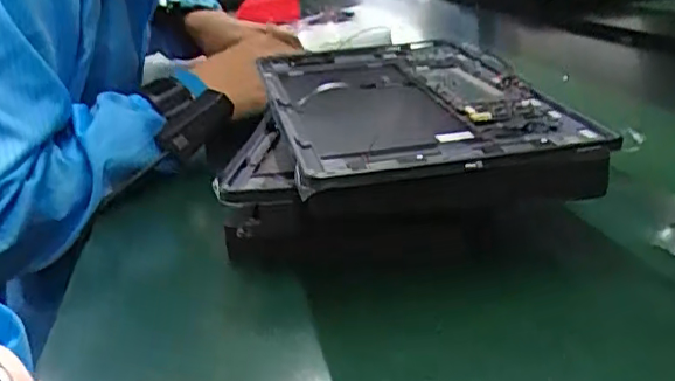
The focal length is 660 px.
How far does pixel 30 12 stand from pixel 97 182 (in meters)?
0.14

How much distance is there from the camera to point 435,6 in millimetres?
1178

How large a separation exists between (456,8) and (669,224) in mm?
988

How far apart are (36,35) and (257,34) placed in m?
0.31

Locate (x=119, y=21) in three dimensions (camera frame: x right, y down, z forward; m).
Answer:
(-0.192, -0.149, 0.584)

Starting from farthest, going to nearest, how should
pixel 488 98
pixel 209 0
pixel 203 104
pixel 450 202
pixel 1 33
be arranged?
pixel 209 0 > pixel 203 104 > pixel 1 33 > pixel 488 98 > pixel 450 202

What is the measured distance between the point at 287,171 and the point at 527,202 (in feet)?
0.46

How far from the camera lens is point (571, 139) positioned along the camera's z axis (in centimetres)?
33.8

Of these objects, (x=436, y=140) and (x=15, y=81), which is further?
(x=15, y=81)

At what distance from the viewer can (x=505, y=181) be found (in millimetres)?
330

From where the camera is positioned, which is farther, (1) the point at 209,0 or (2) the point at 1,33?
(1) the point at 209,0

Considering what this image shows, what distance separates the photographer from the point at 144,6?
61.4 centimetres

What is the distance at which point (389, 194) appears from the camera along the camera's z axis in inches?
12.89

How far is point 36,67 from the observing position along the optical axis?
49.4 centimetres

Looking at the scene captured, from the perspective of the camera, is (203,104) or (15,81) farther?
(203,104)

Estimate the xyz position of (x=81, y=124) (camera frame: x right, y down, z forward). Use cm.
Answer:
(-20.7, -5.3, 53.4)

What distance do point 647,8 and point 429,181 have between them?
3.831 ft

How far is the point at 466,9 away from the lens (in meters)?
1.30

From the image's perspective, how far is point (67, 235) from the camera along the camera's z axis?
20.66 inches

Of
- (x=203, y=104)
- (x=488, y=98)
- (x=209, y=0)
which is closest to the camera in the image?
(x=488, y=98)

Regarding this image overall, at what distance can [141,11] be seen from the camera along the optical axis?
2.020ft

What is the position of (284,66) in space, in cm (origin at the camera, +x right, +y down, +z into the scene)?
(-4.1, -9.5, 50.8)

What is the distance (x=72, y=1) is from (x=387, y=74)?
0.26m
